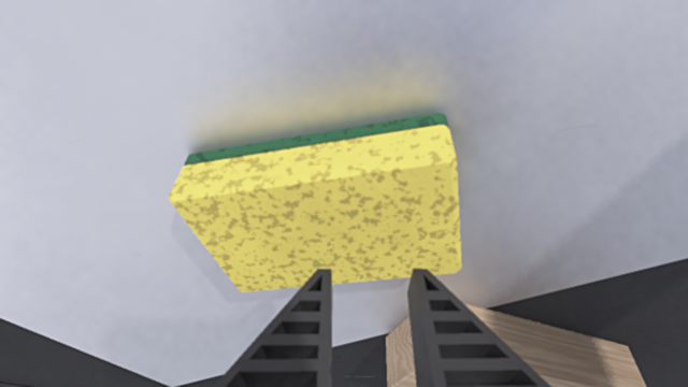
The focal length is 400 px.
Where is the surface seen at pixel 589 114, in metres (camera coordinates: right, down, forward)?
(0.085, -0.027, 0.139)

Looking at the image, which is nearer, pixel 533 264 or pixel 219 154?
pixel 219 154

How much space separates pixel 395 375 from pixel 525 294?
0.290 ft

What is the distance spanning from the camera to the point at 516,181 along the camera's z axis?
163mm

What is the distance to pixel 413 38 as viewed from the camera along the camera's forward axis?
12.3 centimetres

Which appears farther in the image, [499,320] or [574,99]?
[499,320]

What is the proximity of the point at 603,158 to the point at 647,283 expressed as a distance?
0.338 feet

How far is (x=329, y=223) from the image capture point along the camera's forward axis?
148 mm

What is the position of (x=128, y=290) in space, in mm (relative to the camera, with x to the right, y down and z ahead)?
(-127, 57, 238)

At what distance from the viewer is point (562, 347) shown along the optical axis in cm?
23.7

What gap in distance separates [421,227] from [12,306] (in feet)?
0.893

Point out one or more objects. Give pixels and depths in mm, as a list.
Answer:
- block (536, 347): 229 mm
- sponge (328, 204): 141 mm

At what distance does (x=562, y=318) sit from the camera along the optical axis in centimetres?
24.1

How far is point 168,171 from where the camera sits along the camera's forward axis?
16.7 centimetres

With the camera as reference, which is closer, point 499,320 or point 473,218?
point 473,218

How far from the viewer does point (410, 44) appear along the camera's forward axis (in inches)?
4.89

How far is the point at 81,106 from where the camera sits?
14.6 centimetres

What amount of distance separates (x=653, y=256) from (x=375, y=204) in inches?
5.90
